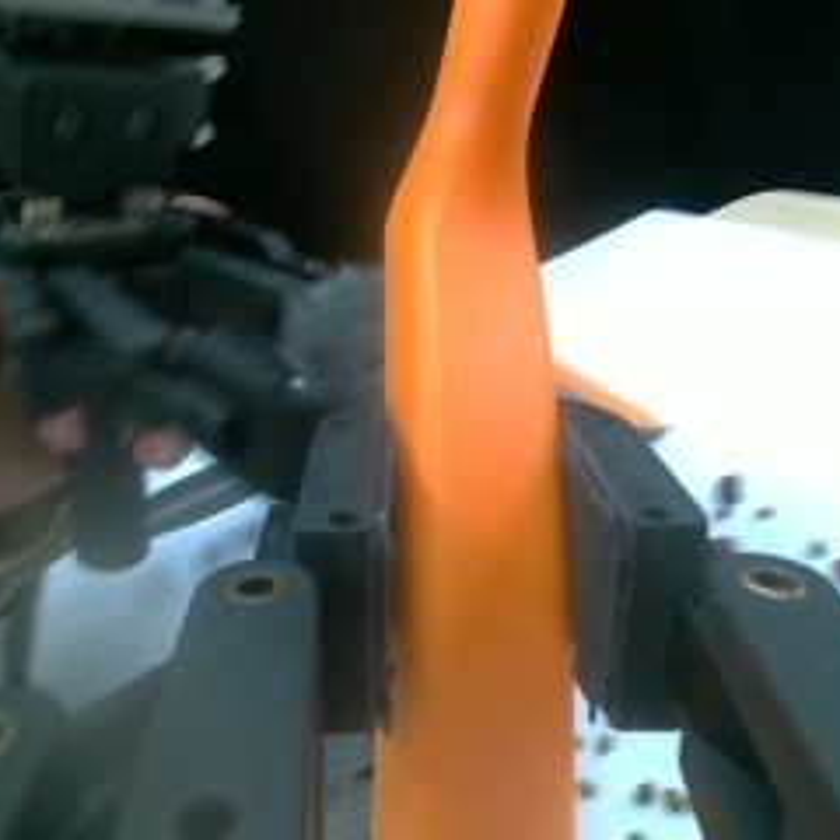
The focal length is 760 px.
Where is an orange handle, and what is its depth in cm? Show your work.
Location: (470, 435)
Edge pixels: (386, 420), (554, 420)
Size in the image = 554 - 386 = 168 px
True size: about 2.1 cm
Depth = focal length * true size / size in the image = 760 * 2.1 / 168 = 9.5 cm
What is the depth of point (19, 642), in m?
0.380
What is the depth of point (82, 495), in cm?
23.4
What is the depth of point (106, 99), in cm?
19.3
